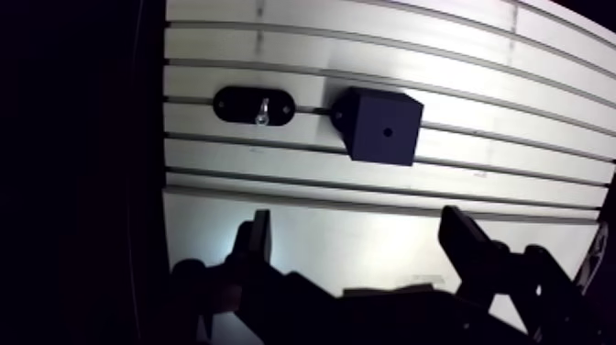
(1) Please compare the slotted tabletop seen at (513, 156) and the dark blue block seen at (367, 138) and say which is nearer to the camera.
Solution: The dark blue block
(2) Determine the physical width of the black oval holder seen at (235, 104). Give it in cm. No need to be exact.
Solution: 5 cm
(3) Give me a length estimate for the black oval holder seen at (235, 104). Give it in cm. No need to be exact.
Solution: 11 cm
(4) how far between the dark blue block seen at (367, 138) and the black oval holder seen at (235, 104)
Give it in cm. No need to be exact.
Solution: 17 cm
